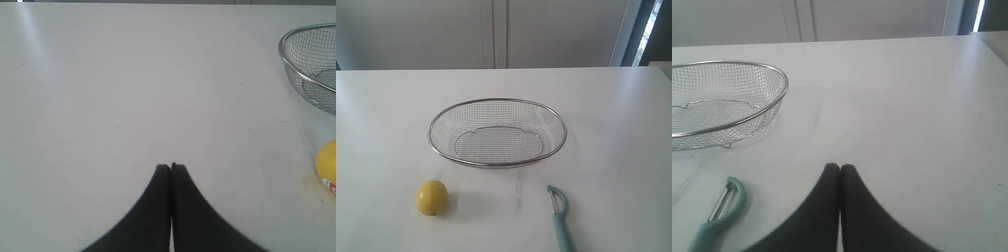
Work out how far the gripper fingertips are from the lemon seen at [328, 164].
7.9 in
